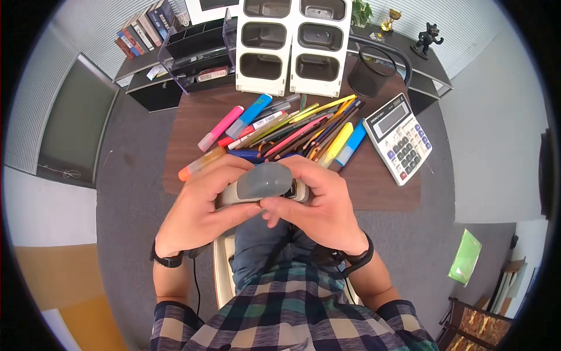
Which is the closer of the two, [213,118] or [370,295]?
[370,295]

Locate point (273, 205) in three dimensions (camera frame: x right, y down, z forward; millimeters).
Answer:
(-7, 32, 185)

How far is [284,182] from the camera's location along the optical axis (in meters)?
0.167

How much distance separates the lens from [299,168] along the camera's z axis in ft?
0.602

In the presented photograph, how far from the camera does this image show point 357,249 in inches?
7.98

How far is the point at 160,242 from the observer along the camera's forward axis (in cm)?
18.3

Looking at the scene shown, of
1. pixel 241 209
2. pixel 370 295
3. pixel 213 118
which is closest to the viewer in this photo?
pixel 241 209

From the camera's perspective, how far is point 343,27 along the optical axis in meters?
0.231

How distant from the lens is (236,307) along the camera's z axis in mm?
264

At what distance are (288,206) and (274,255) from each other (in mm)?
341

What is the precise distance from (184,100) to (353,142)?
39.7 centimetres

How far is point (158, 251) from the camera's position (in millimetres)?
187

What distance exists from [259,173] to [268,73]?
32.6cm

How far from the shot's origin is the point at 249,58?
14.46 inches

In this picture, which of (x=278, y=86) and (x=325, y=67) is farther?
(x=325, y=67)

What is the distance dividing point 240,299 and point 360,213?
0.970m

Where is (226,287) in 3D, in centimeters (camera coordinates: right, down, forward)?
(-19.9, 42.3, 55.6)

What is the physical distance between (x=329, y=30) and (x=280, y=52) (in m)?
0.167

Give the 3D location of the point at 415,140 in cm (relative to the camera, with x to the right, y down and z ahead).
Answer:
(31.4, -7.9, 32.1)

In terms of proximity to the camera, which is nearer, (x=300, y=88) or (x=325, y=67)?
(x=300, y=88)

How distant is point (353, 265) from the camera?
0.218 metres

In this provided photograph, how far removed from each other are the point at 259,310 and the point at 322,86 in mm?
443

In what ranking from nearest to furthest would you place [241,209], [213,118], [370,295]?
[241,209], [370,295], [213,118]
